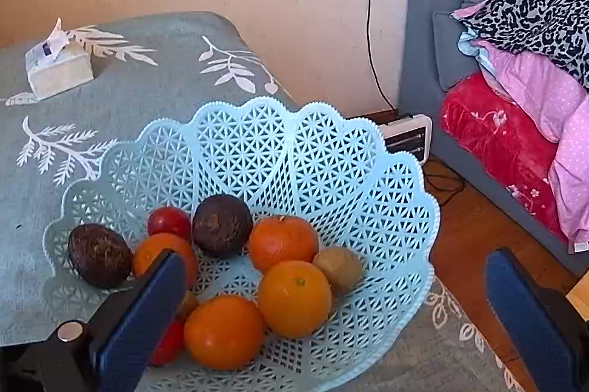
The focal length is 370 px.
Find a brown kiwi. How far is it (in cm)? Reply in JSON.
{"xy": [340, 267], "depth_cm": 18.4}
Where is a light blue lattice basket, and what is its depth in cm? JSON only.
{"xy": [312, 152], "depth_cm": 26.2}
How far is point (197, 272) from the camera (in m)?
0.199
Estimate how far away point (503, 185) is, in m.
1.238
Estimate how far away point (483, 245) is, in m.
1.185
